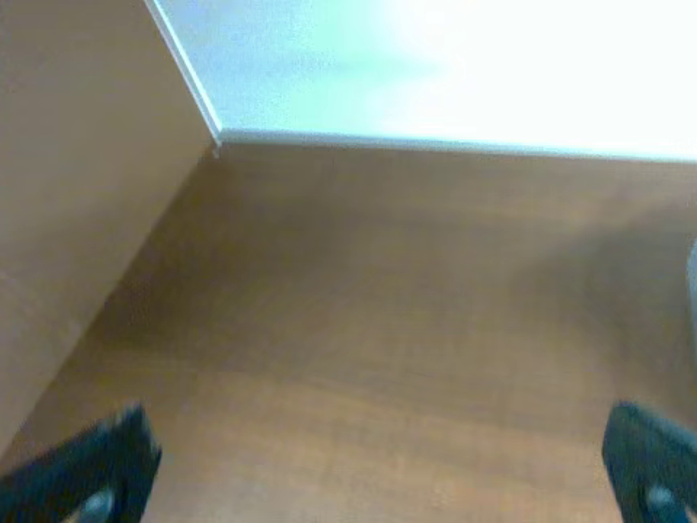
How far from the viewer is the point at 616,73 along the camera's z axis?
0.559m

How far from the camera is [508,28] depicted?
56.2 cm

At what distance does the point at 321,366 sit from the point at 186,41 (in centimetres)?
53.3

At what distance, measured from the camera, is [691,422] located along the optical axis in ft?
1.363

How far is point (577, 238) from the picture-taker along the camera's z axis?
56.2cm

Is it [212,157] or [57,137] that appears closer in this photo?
[57,137]

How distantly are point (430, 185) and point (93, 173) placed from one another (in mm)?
446

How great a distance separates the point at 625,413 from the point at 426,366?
0.433 meters

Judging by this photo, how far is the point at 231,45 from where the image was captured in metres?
0.707

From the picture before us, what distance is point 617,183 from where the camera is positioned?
598mm

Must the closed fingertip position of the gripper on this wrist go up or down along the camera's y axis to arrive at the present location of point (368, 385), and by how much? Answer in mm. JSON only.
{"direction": "down", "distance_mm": 100}

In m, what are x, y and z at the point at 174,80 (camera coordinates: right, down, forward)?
(-0.265, -0.278, 0.744)

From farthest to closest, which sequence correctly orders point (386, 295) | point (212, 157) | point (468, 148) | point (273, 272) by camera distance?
point (212, 157) → point (468, 148) → point (273, 272) → point (386, 295)

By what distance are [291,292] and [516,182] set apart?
1.118ft

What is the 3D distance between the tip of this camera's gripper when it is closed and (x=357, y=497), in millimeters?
398

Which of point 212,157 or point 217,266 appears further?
point 212,157

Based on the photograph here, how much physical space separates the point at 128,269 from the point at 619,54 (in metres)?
0.706

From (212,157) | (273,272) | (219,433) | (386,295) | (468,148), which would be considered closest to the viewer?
(219,433)

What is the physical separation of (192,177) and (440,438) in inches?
22.49

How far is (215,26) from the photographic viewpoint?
0.692 meters

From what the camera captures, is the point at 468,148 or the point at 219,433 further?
the point at 468,148

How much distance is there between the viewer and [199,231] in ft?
2.334

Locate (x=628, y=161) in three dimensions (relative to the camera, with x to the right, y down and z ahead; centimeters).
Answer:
(38.5, -13.7, 61.8)

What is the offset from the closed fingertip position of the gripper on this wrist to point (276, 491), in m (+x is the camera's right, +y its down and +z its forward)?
(-0.076, 0.191, 0.371)

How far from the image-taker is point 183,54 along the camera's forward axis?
746 mm

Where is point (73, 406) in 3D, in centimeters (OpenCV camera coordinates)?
(-32.2, 17.0, 57.6)

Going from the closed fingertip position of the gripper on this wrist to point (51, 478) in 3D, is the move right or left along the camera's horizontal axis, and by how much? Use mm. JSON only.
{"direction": "left", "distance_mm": 49}
